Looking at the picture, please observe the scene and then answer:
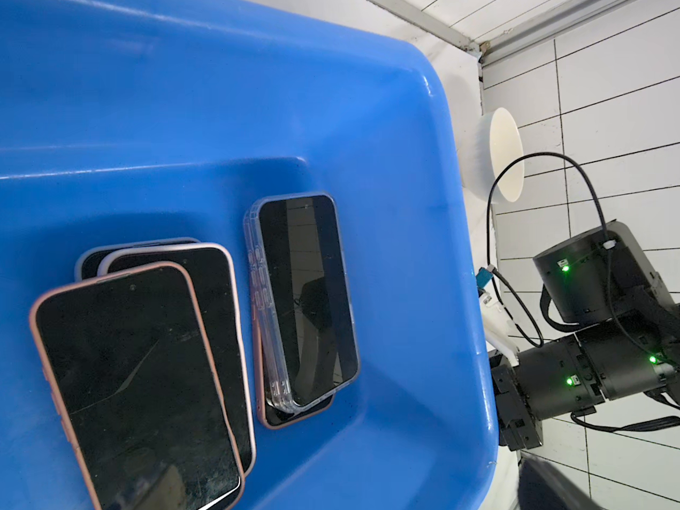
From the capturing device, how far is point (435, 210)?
266 millimetres

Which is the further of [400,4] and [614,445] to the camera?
[614,445]

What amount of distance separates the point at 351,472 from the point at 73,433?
0.205 metres

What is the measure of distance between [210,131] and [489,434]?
28.2 centimetres

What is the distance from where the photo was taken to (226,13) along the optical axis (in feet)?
0.458

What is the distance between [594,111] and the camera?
56.5cm

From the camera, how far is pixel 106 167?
210 mm

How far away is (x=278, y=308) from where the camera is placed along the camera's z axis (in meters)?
0.256

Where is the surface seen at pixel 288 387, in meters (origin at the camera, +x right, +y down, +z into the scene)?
(-0.038, 0.091, 0.258)

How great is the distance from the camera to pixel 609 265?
0.265 m

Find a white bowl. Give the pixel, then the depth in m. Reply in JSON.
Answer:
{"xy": [501, 154], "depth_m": 0.515}

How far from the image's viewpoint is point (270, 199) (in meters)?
0.263

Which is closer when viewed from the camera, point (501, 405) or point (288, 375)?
point (288, 375)

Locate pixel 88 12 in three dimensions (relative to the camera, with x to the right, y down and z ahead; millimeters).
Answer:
(-76, -68, 111)

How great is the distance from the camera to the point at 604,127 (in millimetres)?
559

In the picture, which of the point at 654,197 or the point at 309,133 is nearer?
the point at 309,133

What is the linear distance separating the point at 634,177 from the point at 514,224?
0.176 m

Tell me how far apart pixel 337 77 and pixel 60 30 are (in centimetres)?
13.2
